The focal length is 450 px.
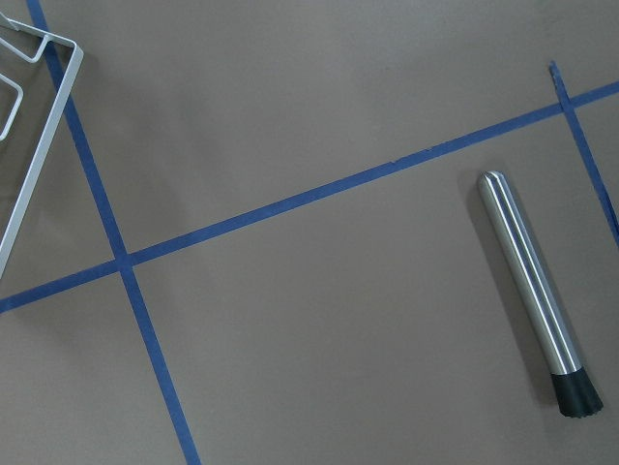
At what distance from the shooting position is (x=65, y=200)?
1.168 ft

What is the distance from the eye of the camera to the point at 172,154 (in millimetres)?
366

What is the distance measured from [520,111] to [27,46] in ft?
1.365

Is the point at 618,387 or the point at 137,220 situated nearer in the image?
the point at 137,220

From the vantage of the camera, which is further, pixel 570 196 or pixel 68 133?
pixel 570 196

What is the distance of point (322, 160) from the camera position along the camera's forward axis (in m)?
0.377

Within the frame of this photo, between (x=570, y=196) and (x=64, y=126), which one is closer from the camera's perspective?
(x=64, y=126)

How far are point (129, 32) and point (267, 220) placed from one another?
192 millimetres

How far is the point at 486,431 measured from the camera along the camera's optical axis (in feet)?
1.224

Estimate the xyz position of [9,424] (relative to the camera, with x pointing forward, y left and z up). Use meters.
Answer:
(0.341, 0.230, -0.145)

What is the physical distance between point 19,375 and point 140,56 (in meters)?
0.269

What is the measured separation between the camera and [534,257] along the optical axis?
0.374 meters

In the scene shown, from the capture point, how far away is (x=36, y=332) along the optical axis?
34.7cm

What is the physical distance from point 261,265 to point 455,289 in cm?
16.3

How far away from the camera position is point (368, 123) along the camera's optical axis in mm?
382

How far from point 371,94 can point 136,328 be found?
272 millimetres

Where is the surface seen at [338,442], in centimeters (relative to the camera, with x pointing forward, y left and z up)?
(36.2, -2.3, -16.7)

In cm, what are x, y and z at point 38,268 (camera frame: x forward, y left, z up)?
(35.1, 21.2, -2.6)

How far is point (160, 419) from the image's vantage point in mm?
351

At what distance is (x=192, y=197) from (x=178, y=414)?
17.2 cm

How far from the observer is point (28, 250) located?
35.1 centimetres
